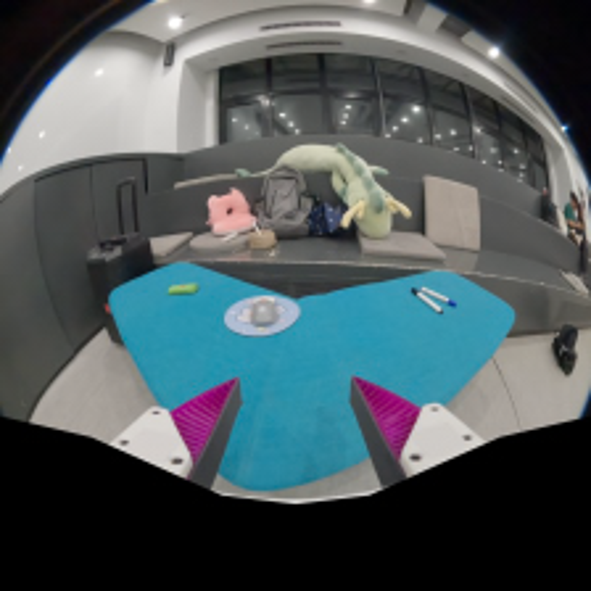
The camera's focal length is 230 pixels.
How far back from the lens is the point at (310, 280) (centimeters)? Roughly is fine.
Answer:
102 centimeters
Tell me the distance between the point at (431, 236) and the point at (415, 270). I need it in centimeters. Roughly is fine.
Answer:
58 centimeters
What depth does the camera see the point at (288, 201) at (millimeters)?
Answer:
1290 millimeters
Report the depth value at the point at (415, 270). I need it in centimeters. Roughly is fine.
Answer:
92 centimeters
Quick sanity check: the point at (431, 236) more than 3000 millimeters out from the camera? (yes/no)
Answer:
No
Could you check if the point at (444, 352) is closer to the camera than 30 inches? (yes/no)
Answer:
Yes
